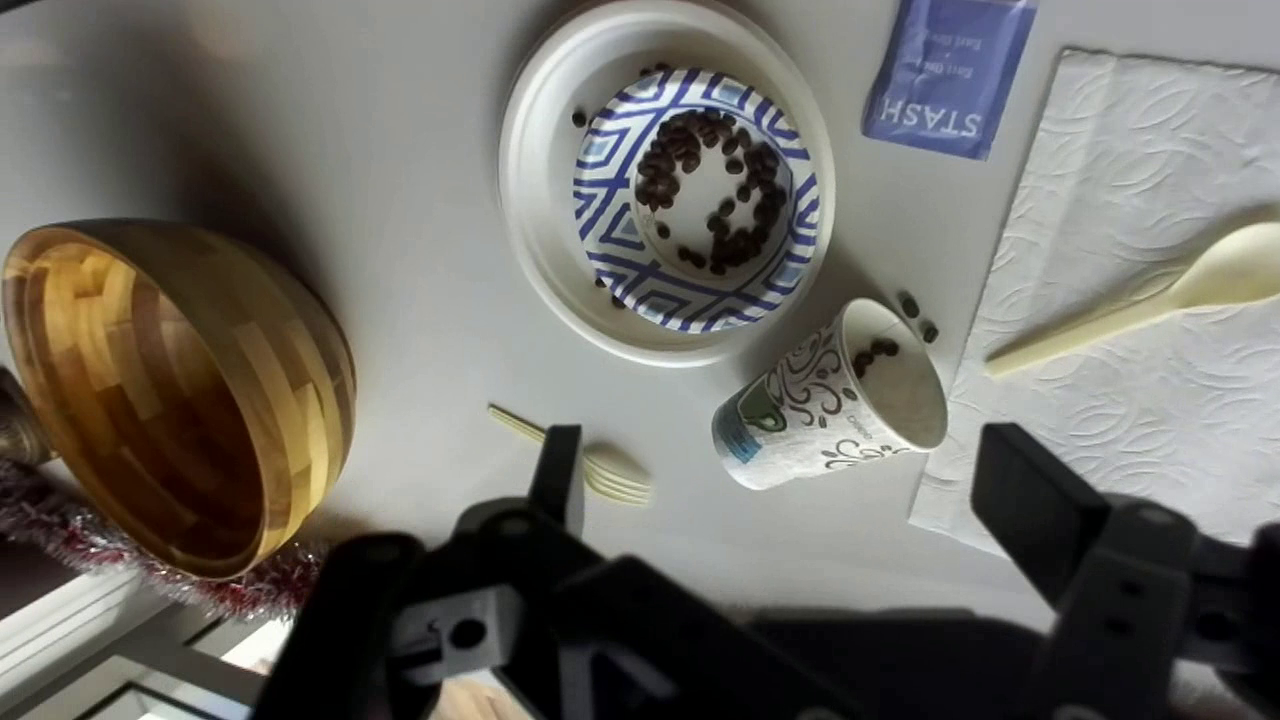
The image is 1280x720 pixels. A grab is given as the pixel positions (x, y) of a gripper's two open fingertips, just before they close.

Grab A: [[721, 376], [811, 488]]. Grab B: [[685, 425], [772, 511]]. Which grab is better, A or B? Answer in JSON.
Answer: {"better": "A", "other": "misses"}

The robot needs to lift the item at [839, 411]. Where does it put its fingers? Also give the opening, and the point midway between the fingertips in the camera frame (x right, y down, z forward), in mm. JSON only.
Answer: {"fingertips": [[757, 361], [857, 472]], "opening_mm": 85, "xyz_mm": [93, 30, 420]}

